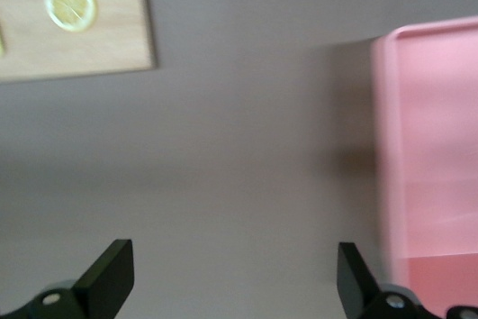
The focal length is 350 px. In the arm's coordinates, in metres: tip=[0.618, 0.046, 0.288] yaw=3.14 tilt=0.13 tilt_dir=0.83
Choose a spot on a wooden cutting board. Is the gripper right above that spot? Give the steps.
Wooden cutting board: at (41, 50)
Spot straight below the gripper: (270, 120)
Offset right in the image: about -0.286 m
Offset up in the image: about 0.092 m
Image right, in the arm's axes = (cos(yaw), sin(yaw)) = (cos(3.14), sin(3.14)) = (-1.000, 0.002)
Image up, in the arm's axes = (-sin(yaw), cos(yaw)) = (-0.002, -1.000)
Move = offset right * image right + offset up * image up = -0.286 * (-1.000, 0.002) + 0.092 * (-0.002, -1.000) = (0.286, -0.093) m
Goal = tip + move = (0.618, 0.046) + (0.286, -0.093) = (0.904, -0.047) m
Distance to move = sqrt(0.286^2 + (-0.093)^2) = 0.301 m
Lined up (within 0.02 m)? 0.301 >= 0.02, so no
